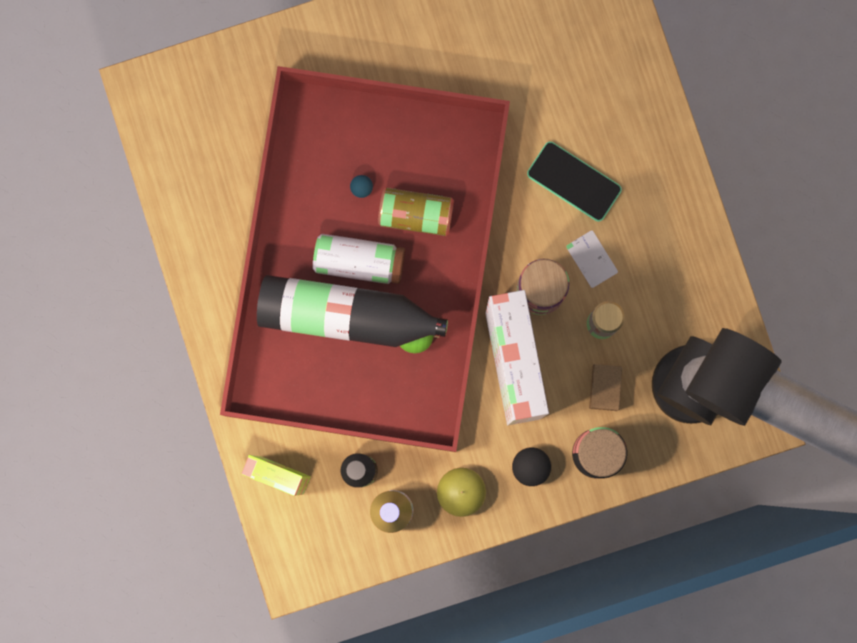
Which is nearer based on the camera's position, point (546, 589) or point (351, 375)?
point (351, 375)

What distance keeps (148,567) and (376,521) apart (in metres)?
1.050

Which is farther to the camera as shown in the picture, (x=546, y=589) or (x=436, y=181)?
(x=546, y=589)

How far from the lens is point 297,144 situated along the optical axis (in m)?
3.087

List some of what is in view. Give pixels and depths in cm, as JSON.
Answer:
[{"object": "ball", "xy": [361, 186], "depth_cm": 303.9}, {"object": "phone", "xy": [574, 181], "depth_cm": 307.0}]

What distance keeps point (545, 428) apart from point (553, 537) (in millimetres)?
785

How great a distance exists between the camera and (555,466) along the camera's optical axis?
3036 millimetres

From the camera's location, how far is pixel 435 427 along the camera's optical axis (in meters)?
3.041

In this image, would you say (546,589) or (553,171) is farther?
(546,589)

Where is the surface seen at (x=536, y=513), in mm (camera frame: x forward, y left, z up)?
(3030, -184, -326)

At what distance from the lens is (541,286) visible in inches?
115.48

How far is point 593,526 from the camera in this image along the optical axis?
12.387 ft

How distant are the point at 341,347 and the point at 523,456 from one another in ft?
1.198

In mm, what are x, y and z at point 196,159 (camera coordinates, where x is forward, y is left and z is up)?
(3090, 404, 281)

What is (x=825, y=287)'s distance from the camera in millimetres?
3814

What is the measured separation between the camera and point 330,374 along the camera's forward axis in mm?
3051

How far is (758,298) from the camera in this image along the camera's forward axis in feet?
12.513

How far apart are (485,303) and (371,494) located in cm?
38.1
